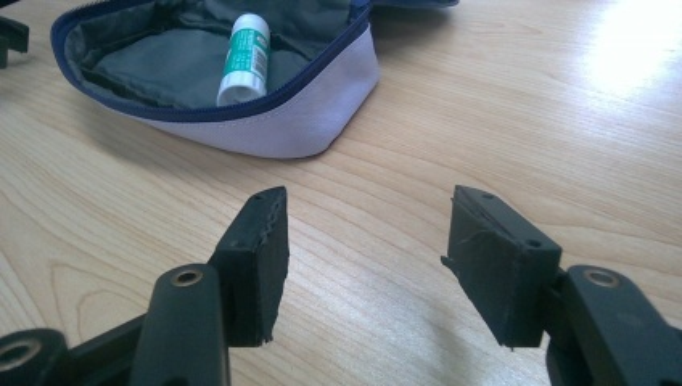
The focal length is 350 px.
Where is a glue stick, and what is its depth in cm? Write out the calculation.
Position in the image: (245, 73)
Endpoints: (228, 59), (268, 61)
Apparent span = sqrt((268 - 228)**2 + (61 - 59)**2) = 40 px
Real span ~ 2.3 cm
Depth = focal length * real span / apparent span = 350 * 2.3 / 40 = 20.1 cm
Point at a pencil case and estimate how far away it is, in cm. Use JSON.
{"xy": [140, 49], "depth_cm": 27.2}
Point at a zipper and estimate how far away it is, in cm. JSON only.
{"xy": [211, 114], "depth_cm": 16.1}
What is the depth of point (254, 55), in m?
0.207
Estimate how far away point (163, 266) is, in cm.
15.2
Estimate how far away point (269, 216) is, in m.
0.085
